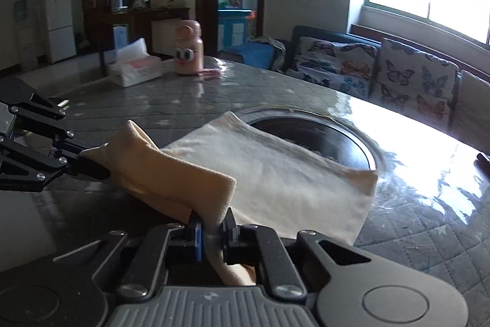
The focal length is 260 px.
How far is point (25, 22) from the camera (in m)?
3.42
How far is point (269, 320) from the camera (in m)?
0.05
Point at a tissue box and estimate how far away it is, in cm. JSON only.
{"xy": [144, 68], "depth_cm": 64.8}
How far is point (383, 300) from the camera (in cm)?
4.5
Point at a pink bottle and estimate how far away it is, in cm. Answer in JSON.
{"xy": [190, 54], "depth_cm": 67.3}
